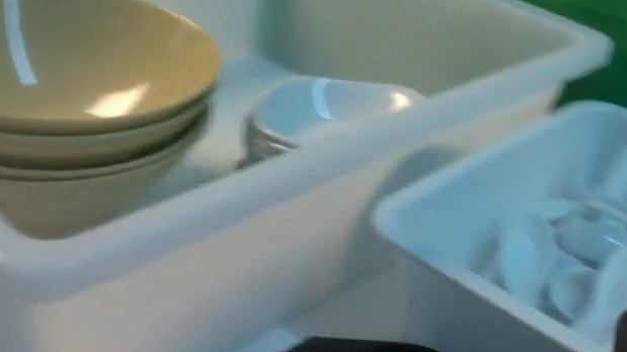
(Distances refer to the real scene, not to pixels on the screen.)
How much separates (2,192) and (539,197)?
0.389 metres

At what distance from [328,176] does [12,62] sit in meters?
0.310

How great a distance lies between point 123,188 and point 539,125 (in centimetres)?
31.2

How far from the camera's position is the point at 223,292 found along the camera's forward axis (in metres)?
0.523

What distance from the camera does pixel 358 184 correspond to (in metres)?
0.562

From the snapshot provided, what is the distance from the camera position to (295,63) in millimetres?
947

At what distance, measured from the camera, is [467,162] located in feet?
2.043

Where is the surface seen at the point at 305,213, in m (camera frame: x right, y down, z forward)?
(-0.005, 0.022, 0.537)

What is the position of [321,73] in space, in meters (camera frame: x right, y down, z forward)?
(0.008, -0.103, 0.920)

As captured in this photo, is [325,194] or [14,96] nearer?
[325,194]

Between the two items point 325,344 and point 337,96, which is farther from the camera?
point 337,96

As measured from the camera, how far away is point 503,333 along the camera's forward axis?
1.705 ft

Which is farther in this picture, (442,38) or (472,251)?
(442,38)

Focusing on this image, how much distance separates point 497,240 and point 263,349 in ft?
0.645

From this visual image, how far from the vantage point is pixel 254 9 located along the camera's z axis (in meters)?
0.956

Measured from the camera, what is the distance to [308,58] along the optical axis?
0.930 metres

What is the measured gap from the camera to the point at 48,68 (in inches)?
27.44

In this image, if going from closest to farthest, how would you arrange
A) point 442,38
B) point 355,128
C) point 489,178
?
point 355,128, point 489,178, point 442,38

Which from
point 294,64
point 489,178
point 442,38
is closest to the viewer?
point 489,178

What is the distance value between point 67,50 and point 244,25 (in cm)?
28.2

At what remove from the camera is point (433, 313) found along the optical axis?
1.845 feet

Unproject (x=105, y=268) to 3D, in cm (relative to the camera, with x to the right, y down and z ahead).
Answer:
(-9.0, 4.0, 40.7)

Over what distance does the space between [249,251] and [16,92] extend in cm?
26.5
